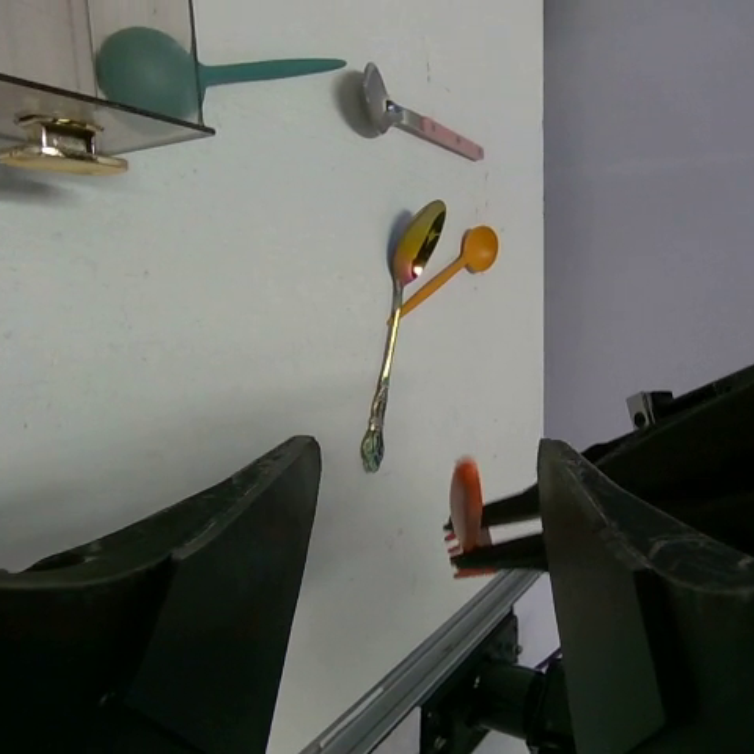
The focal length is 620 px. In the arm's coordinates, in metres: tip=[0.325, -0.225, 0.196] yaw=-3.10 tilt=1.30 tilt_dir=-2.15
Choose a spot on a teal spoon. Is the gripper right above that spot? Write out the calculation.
Teal spoon: at (143, 69)
Spot straight below the gripper: (2, 430)
Offset right in the picture: about 0.042 m
Offset up in the picture: about 0.151 m
Picture right, in the arm's axes = (cos(yaw), sin(yaw)) = (cos(-3.10), sin(-3.10)) = (-0.999, -0.042)
Picture up, in the arm's axes = (-sin(yaw), cos(yaw)) = (0.042, -0.999)
Move = offset right * picture right + offset up * picture up = 0.042 * (-0.999, -0.042) + 0.151 * (0.042, -0.999) = (-0.036, -0.153) m
Goal = tip + move = (0.325, -0.225) + (-0.036, -0.153) = (0.289, -0.378) m
Distance to move = sqrt((-0.036)^2 + (-0.153)^2) = 0.157 m
Lined up (within 0.02 m)? 0.157 >= 0.02, so no
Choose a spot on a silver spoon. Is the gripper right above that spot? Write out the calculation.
Silver spoon: at (385, 113)
Spot straight below the gripper: (2, 430)
Offset right in the picture: about 0.223 m
Offset up in the picture: about 0.204 m
Picture right, in the arm's axes = (cos(yaw), sin(yaw)) = (cos(-3.10), sin(-3.10)) = (-0.999, -0.042)
Picture up, in the arm's axes = (-sin(yaw), cos(yaw)) = (0.042, -0.999)
Move = offset right * picture right + offset up * picture up = 0.223 * (-0.999, -0.042) + 0.204 * (0.042, -0.999) = (-0.214, -0.213) m
Goal = tip + move = (0.325, -0.225) + (-0.214, -0.213) = (0.111, -0.438) m
Distance to move = sqrt((-0.214)^2 + (-0.213)^2) = 0.302 m
Lined up (within 0.02 m)? 0.302 >= 0.02, so no
